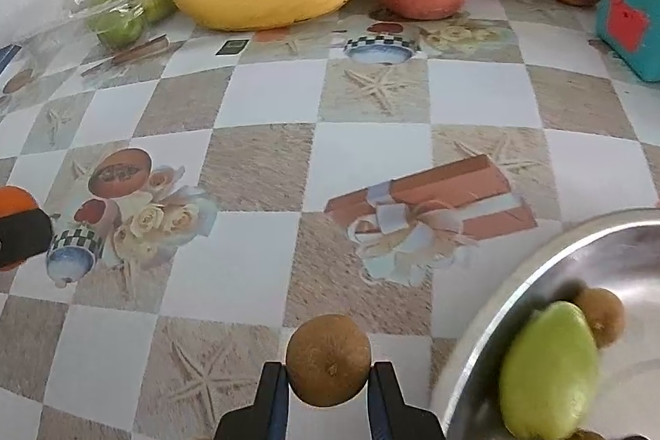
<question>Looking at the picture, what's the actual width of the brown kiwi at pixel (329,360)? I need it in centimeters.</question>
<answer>approx. 2.4 centimeters</answer>
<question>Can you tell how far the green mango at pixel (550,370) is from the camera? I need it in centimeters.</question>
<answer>approx. 13.4 centimeters</answer>
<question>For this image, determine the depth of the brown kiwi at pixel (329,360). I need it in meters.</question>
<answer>approx. 0.115 meters</answer>
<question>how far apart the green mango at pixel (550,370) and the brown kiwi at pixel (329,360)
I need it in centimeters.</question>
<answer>approx. 8.2 centimeters</answer>
